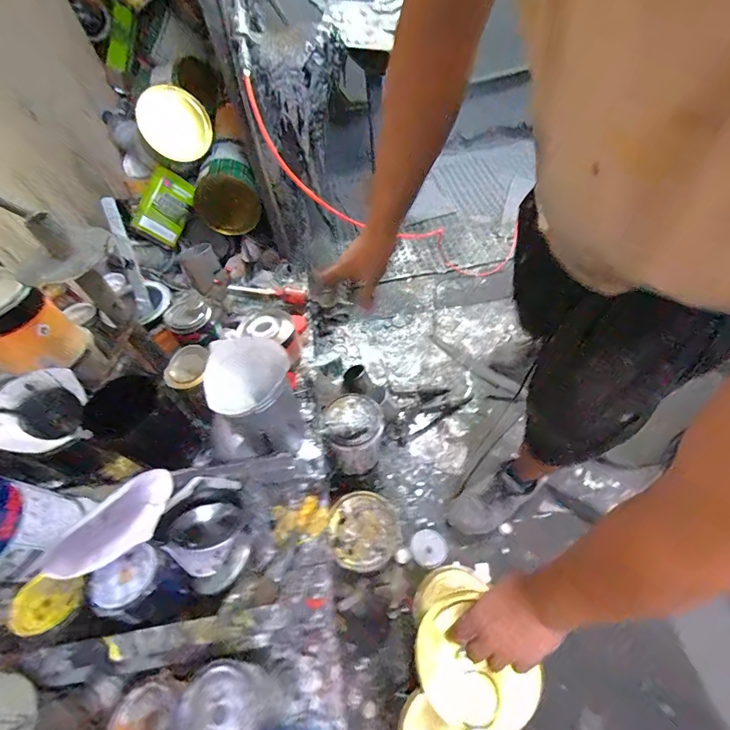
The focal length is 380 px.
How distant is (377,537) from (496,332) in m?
0.887

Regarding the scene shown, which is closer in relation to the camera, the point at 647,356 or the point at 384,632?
the point at 647,356

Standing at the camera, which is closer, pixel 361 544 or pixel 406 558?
pixel 361 544

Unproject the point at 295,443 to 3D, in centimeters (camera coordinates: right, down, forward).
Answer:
(-11.0, 12.3, 59.7)

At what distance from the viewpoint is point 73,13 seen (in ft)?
3.436

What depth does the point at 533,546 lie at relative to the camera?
3.325 ft

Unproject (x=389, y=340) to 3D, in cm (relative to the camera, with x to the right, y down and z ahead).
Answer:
(9.2, -9.2, 143.7)

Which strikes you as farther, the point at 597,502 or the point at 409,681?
the point at 597,502

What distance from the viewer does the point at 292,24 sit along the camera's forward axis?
3.596 feet

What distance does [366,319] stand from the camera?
1513mm

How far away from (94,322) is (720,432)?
2.868ft

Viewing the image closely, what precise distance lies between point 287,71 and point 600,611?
1.009 meters

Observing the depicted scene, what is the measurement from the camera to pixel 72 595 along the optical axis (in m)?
0.398

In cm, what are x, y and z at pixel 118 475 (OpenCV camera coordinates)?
(-39.5, 17.7, 61.0)

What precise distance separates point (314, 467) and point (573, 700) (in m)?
0.803

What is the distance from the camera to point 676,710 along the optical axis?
794 millimetres

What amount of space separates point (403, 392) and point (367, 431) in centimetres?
31.2

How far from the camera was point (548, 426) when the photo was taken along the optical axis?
895 mm

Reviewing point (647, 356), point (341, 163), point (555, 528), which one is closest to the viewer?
point (647, 356)

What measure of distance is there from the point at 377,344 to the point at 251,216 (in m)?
0.618

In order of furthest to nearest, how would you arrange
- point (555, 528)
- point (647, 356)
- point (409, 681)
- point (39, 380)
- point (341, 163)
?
point (341, 163) > point (555, 528) > point (409, 681) > point (647, 356) > point (39, 380)

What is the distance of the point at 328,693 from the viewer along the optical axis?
0.416 m

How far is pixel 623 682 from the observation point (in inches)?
32.50
